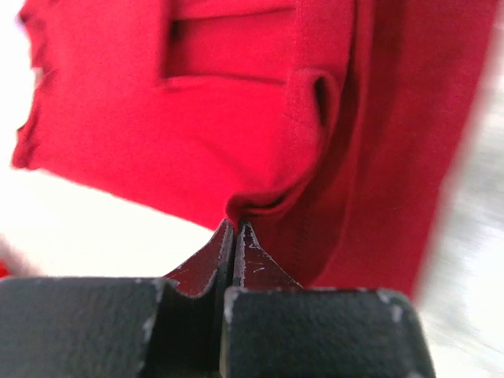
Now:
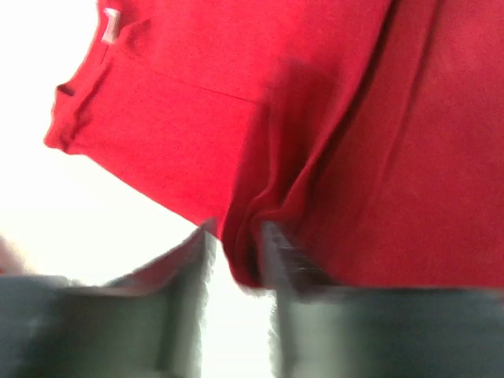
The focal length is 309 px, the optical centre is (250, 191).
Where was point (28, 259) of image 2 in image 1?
[24, 255]
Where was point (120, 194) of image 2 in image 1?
[63, 187]
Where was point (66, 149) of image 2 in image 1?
[28, 166]
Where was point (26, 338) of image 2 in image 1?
on the gripper
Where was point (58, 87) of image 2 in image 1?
[18, 128]
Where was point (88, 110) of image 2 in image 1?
[35, 136]
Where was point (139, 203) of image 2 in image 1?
[74, 189]
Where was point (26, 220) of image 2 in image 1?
[19, 227]
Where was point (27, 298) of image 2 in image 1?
on the gripper
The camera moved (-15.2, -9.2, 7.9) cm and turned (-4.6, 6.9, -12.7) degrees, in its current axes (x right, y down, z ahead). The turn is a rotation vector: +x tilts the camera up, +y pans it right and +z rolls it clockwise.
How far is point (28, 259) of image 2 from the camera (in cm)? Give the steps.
Same point in image 1: (24, 255)
Lens distortion: small
With the camera's turn undone = (24, 255) rotated by (4.6, -6.9, 12.7) degrees = (-44, 175)
Shift in y = 175 - 259 = -84 px
Pixels from centre = 175 - 191 = -16 px
Depth = (focal length * move down - pixels from centre * move ahead) / shift = (309 * (-9.2) - (-16) * 7.9) / (-84) = (-2842.8 - (-126.4)) / (-84) = -2716.4 / (-84) = 32.3 cm
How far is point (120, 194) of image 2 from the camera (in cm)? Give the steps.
Same point in image 1: (63, 187)
Lens distortion: small
With the camera's turn undone = (63, 187) rotated by (4.6, -6.9, 12.7) degrees = (15, 111)
Shift in x = 15 - 120 = -105 px
Pixels from centre = 15 - 250 = -235 px
Depth = (focal length * move right - pixels from centre * move ahead) / shift = (309 * (-15.2) - (-235) * 7.9) / (-105) = (-4696.8 - (-1856.5)) / (-105) = -2840.3 / (-105) = 27.1 cm
